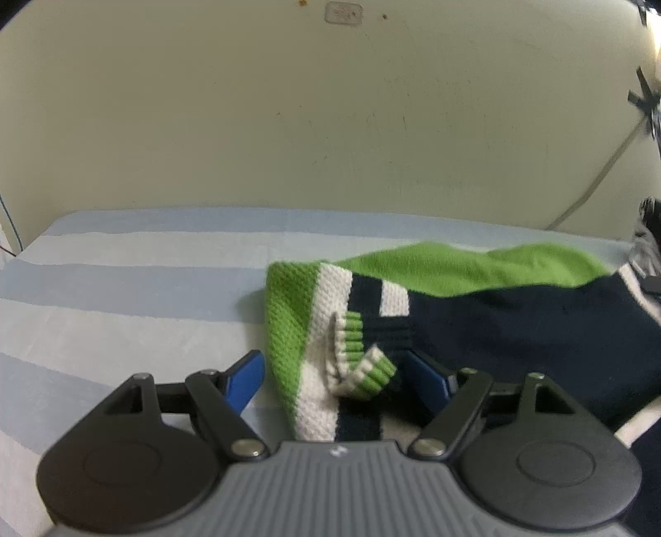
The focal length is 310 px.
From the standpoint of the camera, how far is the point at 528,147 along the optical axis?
12.99 inches

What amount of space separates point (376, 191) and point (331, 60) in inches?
6.75

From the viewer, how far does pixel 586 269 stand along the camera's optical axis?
0.267 meters

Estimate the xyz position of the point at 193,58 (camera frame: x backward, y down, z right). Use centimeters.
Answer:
(-24.3, -24.9, -16.2)

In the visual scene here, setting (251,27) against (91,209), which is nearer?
(251,27)

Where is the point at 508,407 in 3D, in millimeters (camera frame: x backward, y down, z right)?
(-88, 43, 59)

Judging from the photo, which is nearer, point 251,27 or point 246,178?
point 251,27

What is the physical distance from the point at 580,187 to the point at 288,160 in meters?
0.453

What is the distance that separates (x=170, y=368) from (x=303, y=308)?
10.1 centimetres

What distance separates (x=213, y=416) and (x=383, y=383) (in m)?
0.103

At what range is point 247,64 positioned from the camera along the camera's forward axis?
259 mm

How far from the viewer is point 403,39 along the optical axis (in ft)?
0.818

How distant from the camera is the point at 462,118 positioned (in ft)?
1.017

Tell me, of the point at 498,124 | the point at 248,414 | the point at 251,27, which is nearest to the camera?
the point at 248,414

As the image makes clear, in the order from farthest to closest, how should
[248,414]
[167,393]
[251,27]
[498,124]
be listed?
[498,124] → [251,27] → [248,414] → [167,393]

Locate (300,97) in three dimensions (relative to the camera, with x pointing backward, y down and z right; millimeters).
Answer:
(-290, -204, -42)

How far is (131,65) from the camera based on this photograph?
230 millimetres

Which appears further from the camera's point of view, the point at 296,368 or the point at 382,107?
the point at 382,107

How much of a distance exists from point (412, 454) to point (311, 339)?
0.128m

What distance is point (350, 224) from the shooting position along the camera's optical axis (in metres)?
0.347

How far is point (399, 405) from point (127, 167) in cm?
41.3

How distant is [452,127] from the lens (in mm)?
318

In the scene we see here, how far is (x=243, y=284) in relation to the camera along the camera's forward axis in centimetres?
24.9
